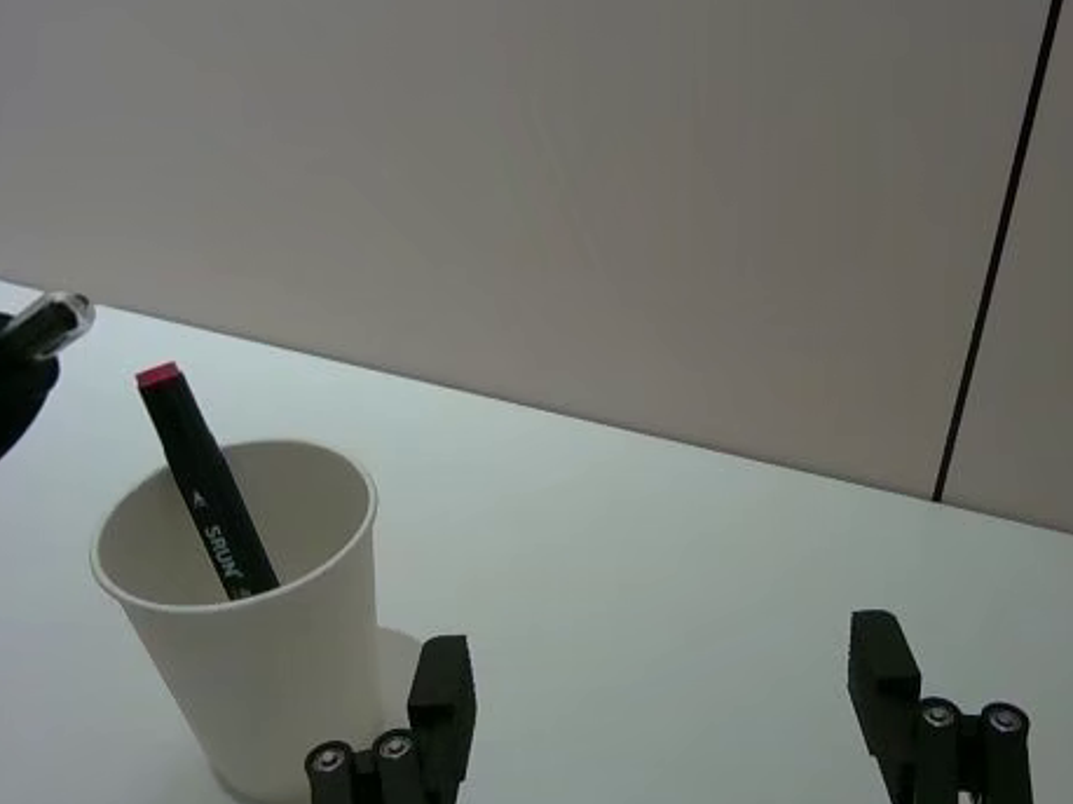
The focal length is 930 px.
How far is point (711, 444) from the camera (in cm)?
53.1
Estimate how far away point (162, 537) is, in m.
0.325
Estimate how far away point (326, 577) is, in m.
0.288
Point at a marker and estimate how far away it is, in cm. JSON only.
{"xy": [200, 467], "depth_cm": 31.9}
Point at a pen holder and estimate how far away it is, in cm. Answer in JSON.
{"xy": [272, 673], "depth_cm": 29.3}
